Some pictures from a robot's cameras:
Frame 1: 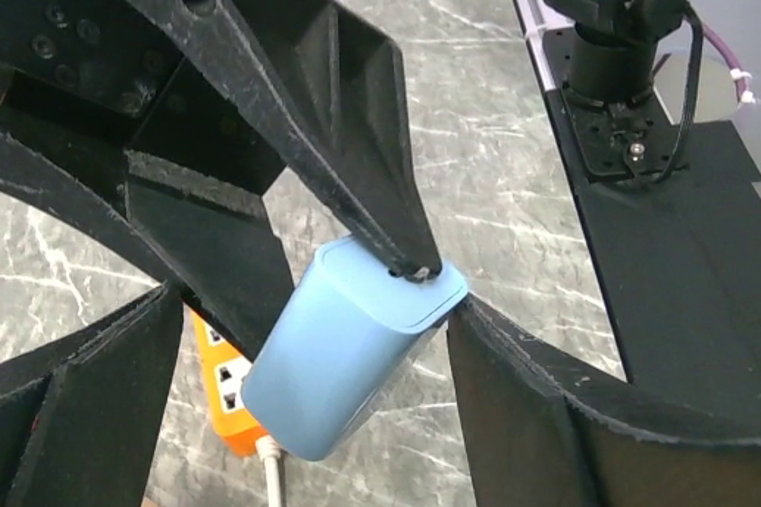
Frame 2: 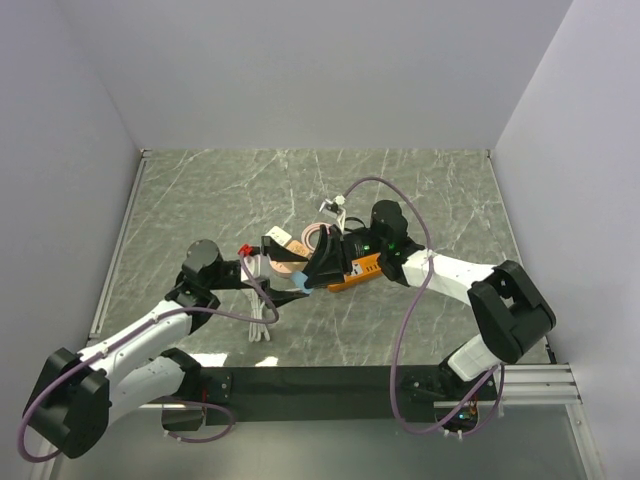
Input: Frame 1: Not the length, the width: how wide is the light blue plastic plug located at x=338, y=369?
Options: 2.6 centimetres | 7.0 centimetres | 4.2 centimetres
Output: 2.6 centimetres
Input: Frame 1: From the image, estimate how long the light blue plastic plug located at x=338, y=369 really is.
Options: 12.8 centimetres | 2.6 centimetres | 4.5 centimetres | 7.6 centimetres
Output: 4.5 centimetres
